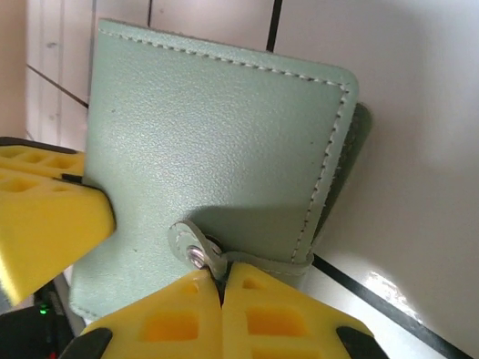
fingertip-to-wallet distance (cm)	3.8
